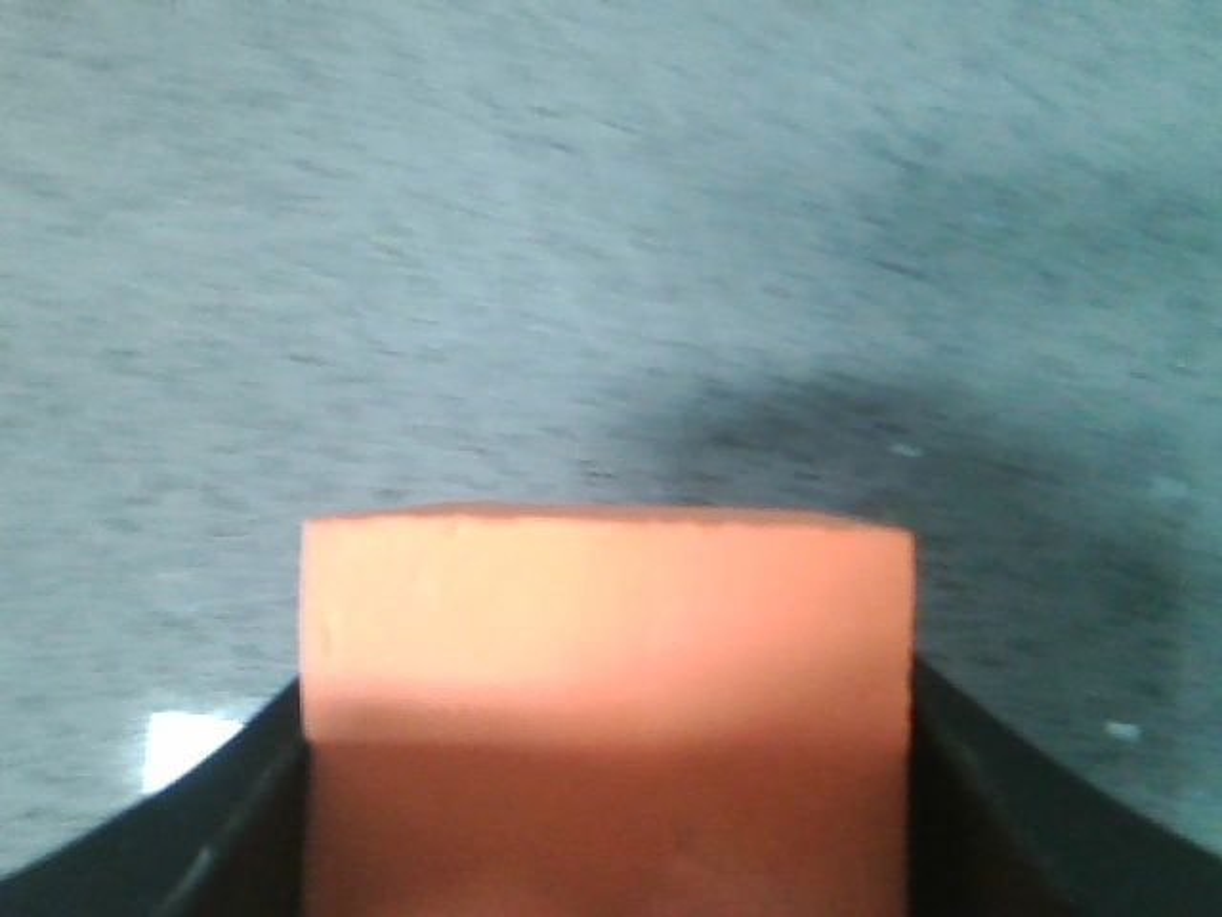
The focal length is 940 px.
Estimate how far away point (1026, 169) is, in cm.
21.1
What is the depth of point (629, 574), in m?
0.088
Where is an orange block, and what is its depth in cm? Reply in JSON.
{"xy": [579, 711], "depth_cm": 8.6}
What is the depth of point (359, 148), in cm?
22.6
